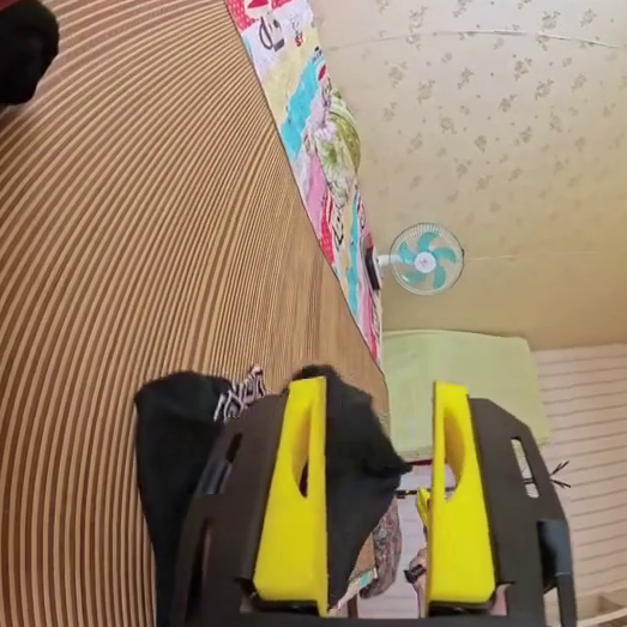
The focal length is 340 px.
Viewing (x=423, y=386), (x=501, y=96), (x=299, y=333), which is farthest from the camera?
(x=423, y=386)

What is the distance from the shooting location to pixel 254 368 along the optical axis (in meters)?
0.549

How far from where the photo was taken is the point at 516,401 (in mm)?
2285

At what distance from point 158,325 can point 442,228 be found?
1.596m

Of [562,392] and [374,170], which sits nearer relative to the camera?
[374,170]

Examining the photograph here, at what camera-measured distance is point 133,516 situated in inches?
9.96

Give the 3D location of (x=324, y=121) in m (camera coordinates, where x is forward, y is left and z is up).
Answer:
(1.209, -0.011, 0.730)

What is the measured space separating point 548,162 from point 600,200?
46.9 centimetres

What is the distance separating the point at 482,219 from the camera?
5.866 ft

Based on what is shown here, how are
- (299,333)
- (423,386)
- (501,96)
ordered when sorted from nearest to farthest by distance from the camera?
(299,333) < (501,96) < (423,386)

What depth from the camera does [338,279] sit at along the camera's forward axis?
114.8cm

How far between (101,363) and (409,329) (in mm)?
2598

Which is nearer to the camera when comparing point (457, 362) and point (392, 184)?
point (392, 184)

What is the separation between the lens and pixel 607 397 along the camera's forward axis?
2339 mm

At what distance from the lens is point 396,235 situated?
196.1 cm

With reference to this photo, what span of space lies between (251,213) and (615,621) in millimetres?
2712

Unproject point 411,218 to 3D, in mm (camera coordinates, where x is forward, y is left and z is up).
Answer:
(1855, -533, 552)

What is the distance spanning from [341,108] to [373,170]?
1.401 ft

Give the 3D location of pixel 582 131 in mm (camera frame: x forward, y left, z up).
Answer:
(1235, -1239, 1010)

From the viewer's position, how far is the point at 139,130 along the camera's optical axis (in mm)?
352

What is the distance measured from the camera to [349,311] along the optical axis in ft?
4.129

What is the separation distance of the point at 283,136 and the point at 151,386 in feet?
2.342

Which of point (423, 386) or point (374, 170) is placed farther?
point (423, 386)
